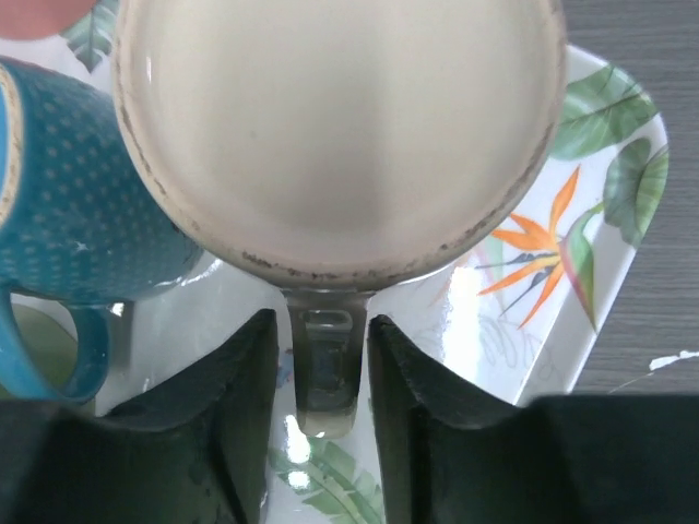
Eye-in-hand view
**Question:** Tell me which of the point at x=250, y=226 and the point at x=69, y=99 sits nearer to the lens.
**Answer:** The point at x=250, y=226 is closest.

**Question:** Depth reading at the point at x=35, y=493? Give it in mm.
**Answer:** Its depth is about 33 millimetres.

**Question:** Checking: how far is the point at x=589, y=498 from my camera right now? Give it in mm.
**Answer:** 32 millimetres.

